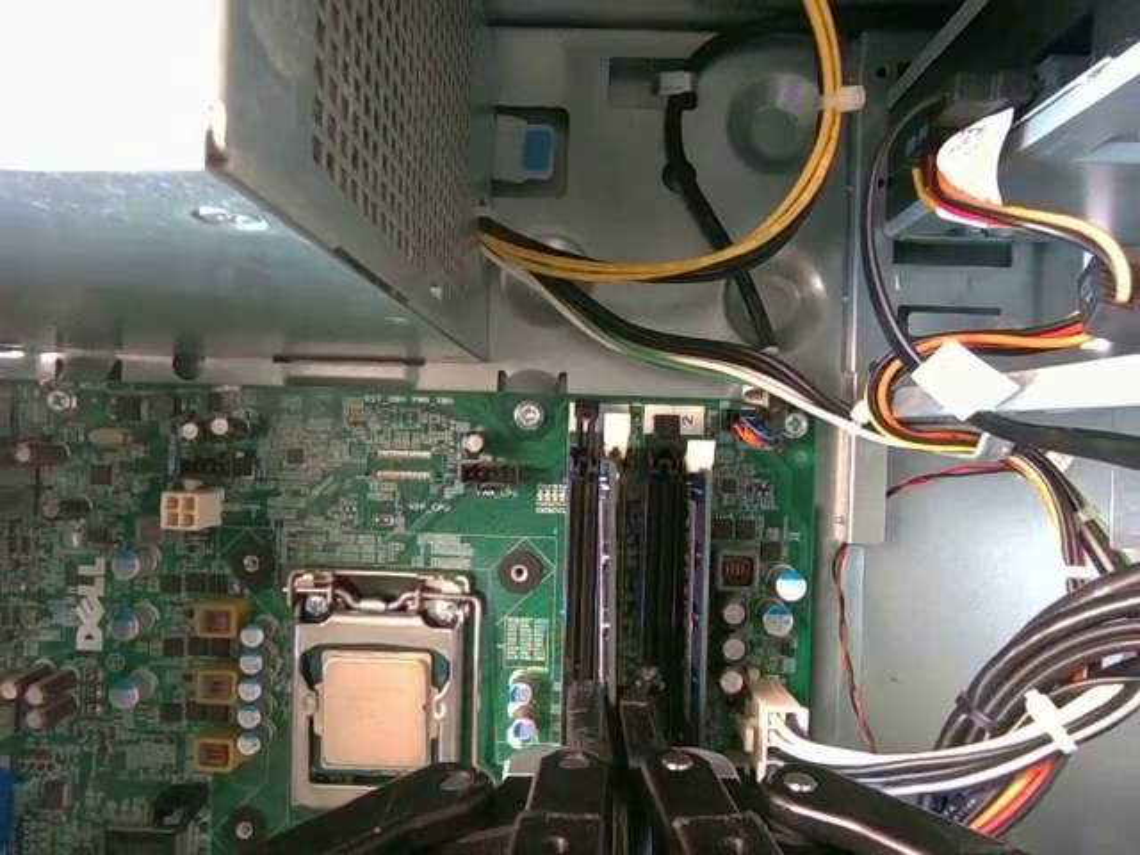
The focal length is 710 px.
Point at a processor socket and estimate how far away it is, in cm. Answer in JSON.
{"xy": [376, 704], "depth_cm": 19.0}
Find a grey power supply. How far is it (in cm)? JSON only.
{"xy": [268, 161], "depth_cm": 6.2}
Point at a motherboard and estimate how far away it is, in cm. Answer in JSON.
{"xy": [358, 481], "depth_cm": 19.5}
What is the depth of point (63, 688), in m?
0.193
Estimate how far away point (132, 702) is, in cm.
18.9
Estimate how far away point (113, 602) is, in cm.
19.7
